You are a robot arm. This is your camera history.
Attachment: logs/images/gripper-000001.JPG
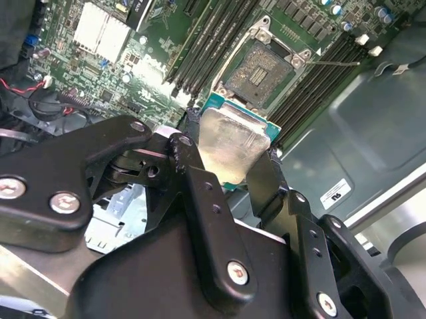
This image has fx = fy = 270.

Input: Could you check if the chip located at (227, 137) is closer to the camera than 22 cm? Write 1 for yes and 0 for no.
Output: 1
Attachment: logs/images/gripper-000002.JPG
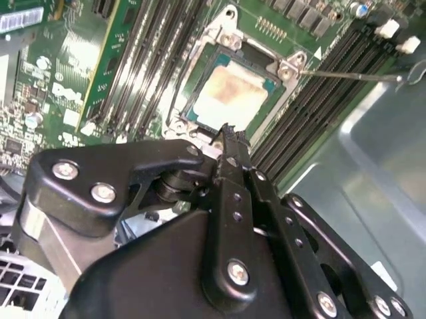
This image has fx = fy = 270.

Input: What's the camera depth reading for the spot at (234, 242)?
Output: approximately 7.1 cm
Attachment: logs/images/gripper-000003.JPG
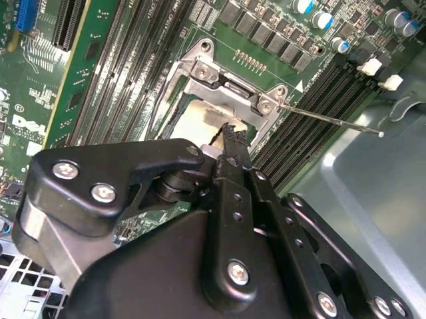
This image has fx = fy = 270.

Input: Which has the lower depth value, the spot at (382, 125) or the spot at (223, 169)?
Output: the spot at (223, 169)
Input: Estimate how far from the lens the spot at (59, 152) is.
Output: approximately 7.3 cm
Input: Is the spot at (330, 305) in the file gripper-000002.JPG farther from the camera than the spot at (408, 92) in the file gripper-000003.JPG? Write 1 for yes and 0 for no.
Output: 0
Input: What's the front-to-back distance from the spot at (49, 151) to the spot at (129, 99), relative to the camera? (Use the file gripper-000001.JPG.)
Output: approximately 23.5 cm
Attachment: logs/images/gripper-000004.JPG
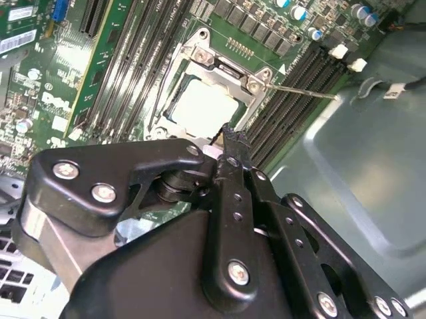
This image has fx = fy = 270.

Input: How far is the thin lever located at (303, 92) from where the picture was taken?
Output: approximately 21.2 cm
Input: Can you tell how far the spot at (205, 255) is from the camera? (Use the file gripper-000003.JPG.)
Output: approximately 6.9 cm
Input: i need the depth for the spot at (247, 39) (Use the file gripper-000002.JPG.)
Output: approximately 16.6 cm
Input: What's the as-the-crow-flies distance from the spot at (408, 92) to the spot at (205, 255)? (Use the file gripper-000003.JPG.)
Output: approximately 16.9 cm
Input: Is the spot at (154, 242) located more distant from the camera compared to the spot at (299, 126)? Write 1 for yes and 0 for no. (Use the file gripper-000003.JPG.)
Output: 0
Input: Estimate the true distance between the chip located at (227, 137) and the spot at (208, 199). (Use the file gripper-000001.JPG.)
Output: approximately 6.8 cm
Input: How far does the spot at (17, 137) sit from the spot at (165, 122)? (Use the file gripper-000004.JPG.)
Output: approximately 12.4 cm
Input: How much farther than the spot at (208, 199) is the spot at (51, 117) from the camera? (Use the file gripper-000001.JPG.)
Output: approximately 22.1 cm
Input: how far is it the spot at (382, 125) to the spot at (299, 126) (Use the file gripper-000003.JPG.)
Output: approximately 5.4 cm
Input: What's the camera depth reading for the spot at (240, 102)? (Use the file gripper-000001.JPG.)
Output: approximately 30.0 cm
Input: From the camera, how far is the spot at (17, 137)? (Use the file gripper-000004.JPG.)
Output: approximately 21.5 cm
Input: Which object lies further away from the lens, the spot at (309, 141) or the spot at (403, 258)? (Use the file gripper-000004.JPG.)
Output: the spot at (309, 141)
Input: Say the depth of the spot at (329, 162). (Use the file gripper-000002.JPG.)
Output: approximately 20.9 cm
